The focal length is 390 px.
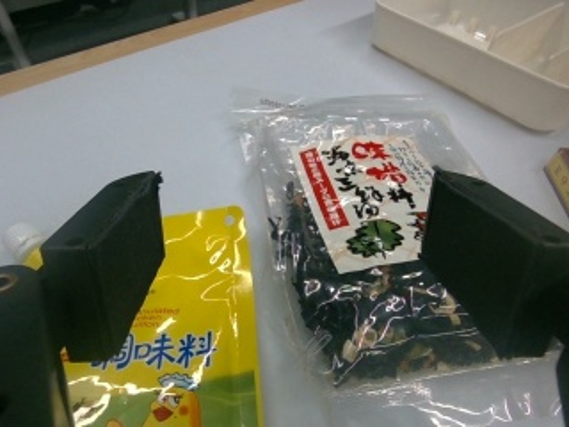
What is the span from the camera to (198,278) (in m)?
0.223

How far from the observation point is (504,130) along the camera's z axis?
354 millimetres

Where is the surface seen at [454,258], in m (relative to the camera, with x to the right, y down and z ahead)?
(0.043, 0.011, 0.099)

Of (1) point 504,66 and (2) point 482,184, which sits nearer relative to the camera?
(2) point 482,184

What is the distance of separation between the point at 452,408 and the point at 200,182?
0.698 ft

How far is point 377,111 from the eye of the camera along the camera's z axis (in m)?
0.358

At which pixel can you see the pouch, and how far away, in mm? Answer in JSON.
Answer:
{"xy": [200, 328], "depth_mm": 203}

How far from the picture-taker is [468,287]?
0.309 ft

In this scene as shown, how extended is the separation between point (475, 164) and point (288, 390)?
0.234m

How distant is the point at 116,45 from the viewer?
0.427 meters

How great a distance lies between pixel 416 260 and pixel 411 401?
2.88 inches

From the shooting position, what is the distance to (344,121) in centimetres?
33.2

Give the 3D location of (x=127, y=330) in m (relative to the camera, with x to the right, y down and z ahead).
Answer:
(-0.034, 0.025, 0.081)

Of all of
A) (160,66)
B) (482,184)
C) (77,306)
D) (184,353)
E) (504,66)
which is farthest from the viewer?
(160,66)

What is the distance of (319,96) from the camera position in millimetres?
371

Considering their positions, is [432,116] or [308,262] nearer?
[308,262]

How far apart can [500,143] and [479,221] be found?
0.298 m

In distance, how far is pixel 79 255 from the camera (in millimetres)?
68
